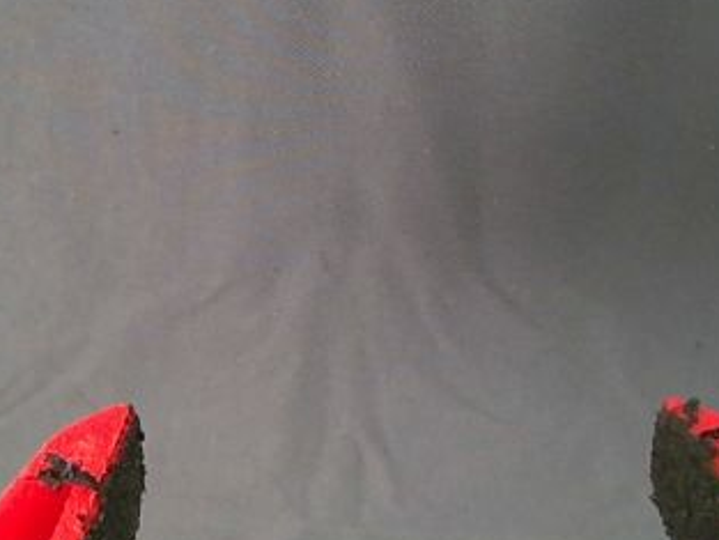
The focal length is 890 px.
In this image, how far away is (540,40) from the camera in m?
0.218

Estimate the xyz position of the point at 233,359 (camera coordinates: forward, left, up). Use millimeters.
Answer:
(270, 39, -27)

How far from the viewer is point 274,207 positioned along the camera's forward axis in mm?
242

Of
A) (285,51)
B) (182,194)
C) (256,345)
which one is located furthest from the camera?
(256,345)

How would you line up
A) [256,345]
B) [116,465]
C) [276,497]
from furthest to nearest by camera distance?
[276,497] → [256,345] → [116,465]

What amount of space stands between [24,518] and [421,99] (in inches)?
6.73

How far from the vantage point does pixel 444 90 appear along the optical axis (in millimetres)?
224

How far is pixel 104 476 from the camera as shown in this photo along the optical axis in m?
0.080

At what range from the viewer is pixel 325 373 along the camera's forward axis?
273 millimetres

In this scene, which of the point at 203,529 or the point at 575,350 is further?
the point at 203,529

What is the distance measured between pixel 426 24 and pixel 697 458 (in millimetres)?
152

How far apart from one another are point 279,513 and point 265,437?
34 millimetres

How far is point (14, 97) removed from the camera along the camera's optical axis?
222 millimetres

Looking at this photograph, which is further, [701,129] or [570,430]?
[570,430]

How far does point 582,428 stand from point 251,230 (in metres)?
0.124

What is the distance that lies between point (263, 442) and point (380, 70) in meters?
0.130

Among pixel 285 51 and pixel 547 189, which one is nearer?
pixel 285 51

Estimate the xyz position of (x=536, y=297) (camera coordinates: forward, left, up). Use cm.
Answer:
(25.9, -5.1, -0.8)

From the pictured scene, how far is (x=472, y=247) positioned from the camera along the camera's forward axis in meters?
0.250

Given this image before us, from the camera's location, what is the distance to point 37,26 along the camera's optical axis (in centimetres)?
21.3

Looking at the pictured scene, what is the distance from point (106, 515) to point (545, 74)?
6.84 inches

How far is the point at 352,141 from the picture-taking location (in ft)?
0.760

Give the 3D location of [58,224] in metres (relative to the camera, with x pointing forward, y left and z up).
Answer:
(0.243, 0.084, 0.013)
